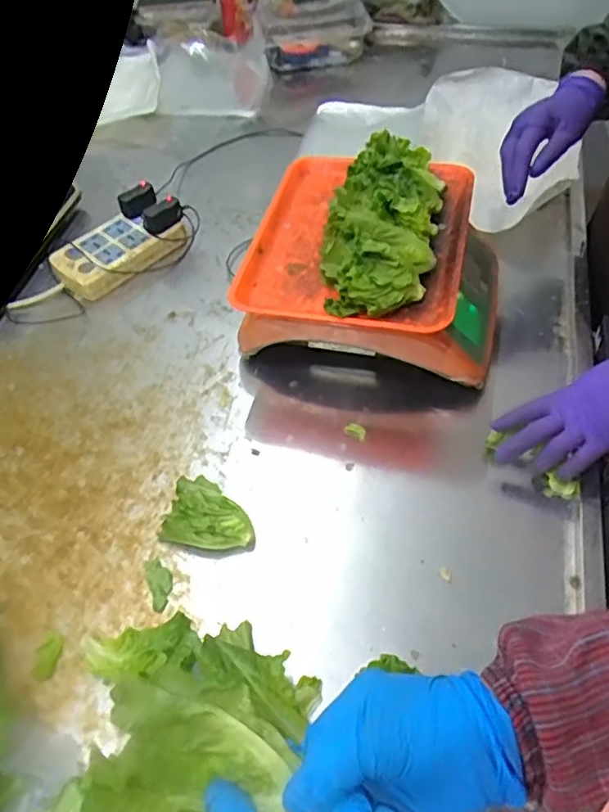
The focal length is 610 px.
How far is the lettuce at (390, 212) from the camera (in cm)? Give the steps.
Endpoints: (393, 135), (371, 318)
Physical size ≈ 19.8 cm
Apparent size = √((393 - 371)² + (318 - 135)²) = 184 px
Distance = focal length × physical size / apparent size = 610 × 19.8 / 184 = 65.6 cm
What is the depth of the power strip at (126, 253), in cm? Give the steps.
Endpoints: (66, 289), (182, 220)
Physical size ≈ 19.1 cm
Apparent size = √((182 - 66)² + (289 - 220)²) = 135 px
Distance = focal length × physical size / apparent size = 610 × 19.1 / 135 = 86.3 cm
